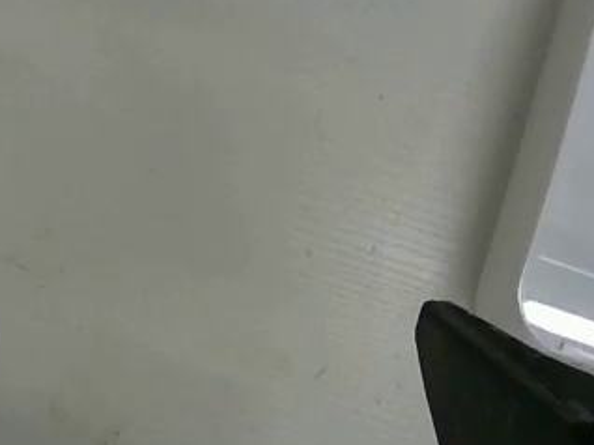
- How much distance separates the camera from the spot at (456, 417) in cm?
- 12.8 cm
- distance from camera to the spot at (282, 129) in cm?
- 28.6 cm
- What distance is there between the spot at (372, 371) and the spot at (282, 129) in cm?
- 9.8 cm
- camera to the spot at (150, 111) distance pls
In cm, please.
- 28.2 cm
